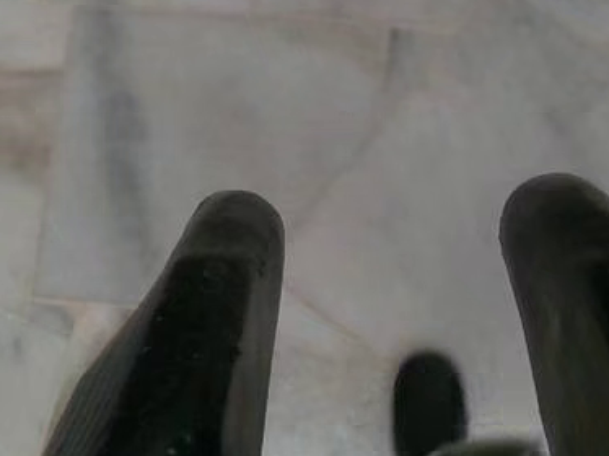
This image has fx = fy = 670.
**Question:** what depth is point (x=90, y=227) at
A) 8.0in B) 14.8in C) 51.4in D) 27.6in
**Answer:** D

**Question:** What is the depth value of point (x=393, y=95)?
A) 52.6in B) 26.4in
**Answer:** B

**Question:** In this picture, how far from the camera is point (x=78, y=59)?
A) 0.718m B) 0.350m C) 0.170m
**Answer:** A

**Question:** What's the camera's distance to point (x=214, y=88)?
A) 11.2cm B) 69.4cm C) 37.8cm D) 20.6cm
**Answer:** B

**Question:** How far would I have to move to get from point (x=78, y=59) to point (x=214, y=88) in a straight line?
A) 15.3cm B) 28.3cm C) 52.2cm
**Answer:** A

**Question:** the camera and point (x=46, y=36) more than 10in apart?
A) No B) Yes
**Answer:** B

